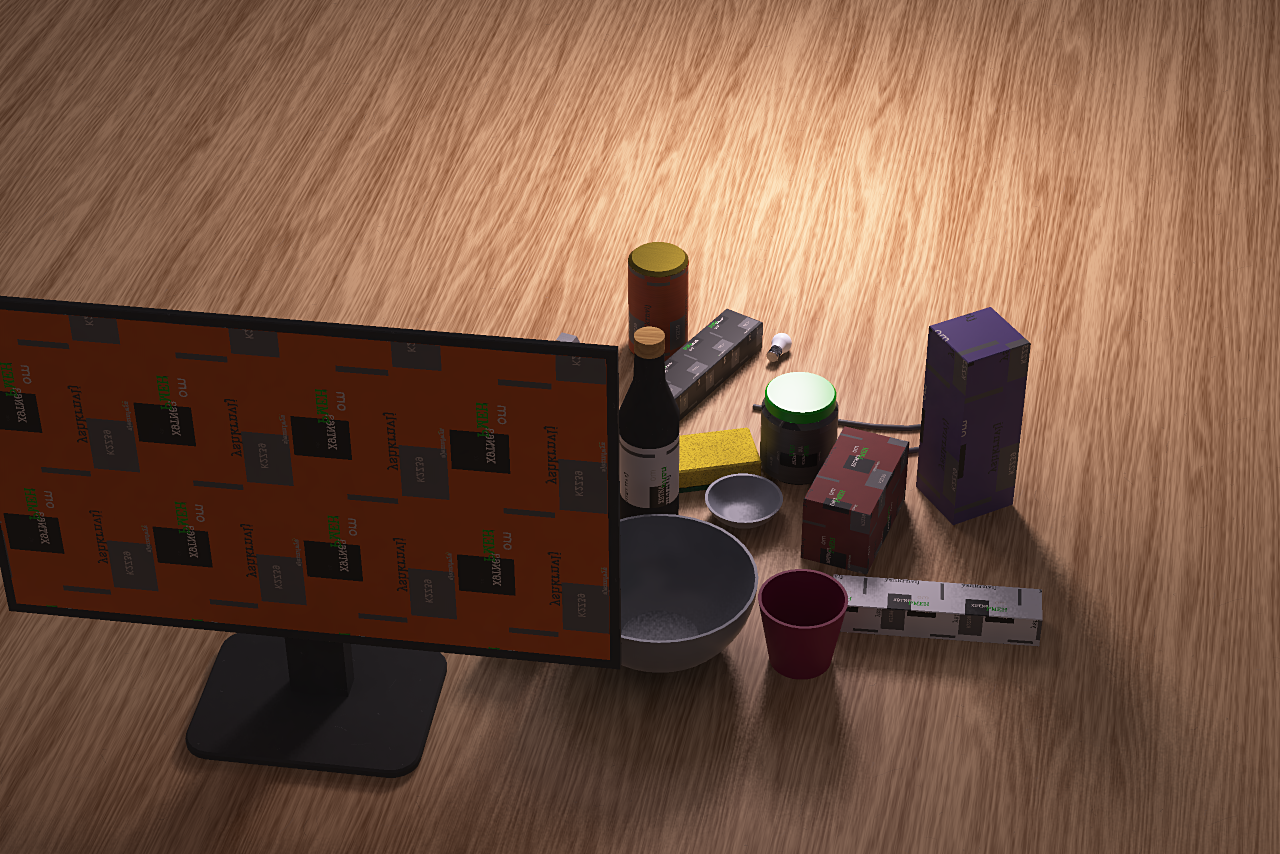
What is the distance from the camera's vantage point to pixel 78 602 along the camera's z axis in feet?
7.71

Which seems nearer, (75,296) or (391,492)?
(391,492)

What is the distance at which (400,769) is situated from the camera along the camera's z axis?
231.2 centimetres

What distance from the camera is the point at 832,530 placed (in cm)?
252.2

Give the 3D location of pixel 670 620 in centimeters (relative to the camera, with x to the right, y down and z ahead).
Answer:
(3.0, 18.8, 248.0)

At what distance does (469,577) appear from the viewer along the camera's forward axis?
7.418 ft

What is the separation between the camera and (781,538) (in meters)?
2.58

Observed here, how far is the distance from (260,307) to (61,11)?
78.9cm

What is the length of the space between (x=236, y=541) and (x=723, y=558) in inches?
19.12

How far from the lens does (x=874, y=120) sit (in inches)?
127.43

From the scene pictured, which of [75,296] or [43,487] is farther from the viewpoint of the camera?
[75,296]

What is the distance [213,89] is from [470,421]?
1294 mm

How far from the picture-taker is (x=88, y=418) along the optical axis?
7.257ft

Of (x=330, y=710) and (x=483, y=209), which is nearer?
(x=330, y=710)

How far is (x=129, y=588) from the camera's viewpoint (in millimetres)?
2328

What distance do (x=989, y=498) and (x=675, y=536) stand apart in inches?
13.39

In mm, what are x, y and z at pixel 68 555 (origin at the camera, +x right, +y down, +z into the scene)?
(-518, 116, 2314)
